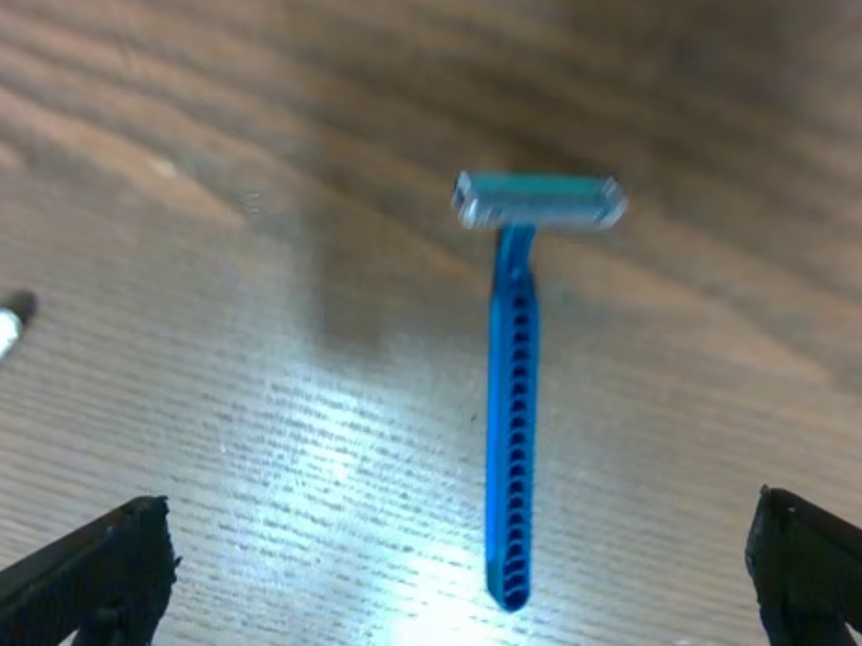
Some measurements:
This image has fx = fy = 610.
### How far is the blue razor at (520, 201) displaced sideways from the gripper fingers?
Should be 17 millimeters right.

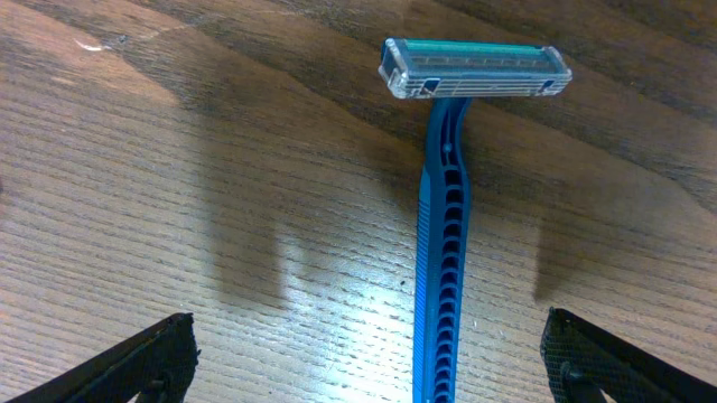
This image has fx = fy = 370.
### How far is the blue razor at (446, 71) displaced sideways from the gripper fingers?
Should be 17 millimeters right.

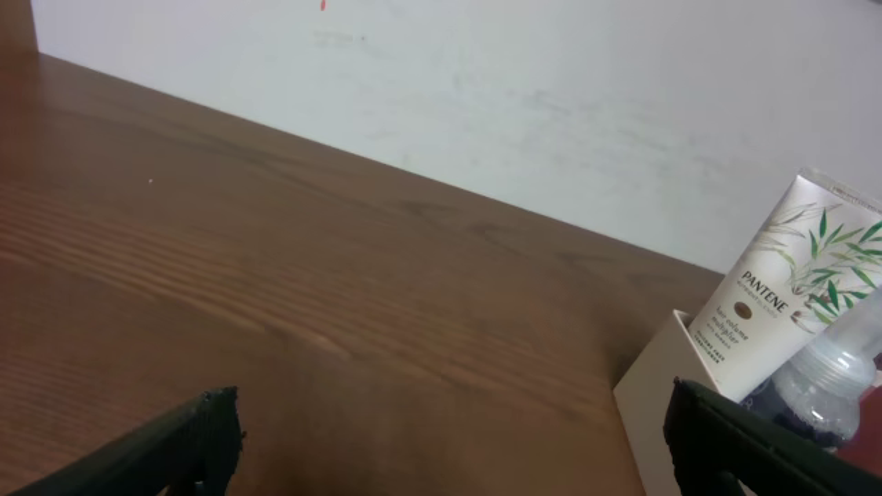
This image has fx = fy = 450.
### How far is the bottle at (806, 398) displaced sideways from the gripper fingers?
Should be 215 millimeters right.

